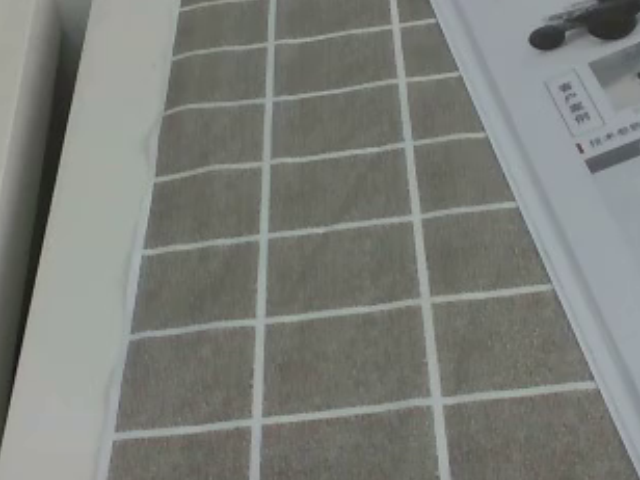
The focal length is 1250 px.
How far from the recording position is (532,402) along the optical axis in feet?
1.096

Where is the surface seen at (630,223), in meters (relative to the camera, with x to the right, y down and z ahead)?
(0.092, -0.005, 0.378)

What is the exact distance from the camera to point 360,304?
0.374 meters

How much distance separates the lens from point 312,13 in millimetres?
516

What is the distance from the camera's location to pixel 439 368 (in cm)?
34.9

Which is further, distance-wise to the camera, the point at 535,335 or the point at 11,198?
the point at 11,198

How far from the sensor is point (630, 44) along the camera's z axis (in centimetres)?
44.8

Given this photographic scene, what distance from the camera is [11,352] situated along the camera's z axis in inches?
16.17

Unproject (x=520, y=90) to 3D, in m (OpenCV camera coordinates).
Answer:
(0.070, -0.052, 0.444)

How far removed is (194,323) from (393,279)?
6.2 cm

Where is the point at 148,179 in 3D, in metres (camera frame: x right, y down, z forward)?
(-0.061, -0.021, 0.443)

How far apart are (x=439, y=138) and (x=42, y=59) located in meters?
0.203

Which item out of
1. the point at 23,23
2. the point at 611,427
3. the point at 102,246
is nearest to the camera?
the point at 611,427

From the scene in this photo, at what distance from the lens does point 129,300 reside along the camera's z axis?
39.4 centimetres

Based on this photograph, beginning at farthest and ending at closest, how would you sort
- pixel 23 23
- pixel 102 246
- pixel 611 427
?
pixel 23 23
pixel 102 246
pixel 611 427

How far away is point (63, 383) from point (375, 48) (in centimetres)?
19.1

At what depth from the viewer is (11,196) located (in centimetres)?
46.2

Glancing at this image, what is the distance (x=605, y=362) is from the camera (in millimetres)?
340

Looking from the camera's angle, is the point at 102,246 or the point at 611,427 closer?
the point at 611,427

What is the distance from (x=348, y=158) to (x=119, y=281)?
0.090m

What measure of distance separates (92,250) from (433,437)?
145mm

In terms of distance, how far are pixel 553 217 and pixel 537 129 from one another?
4.6 cm
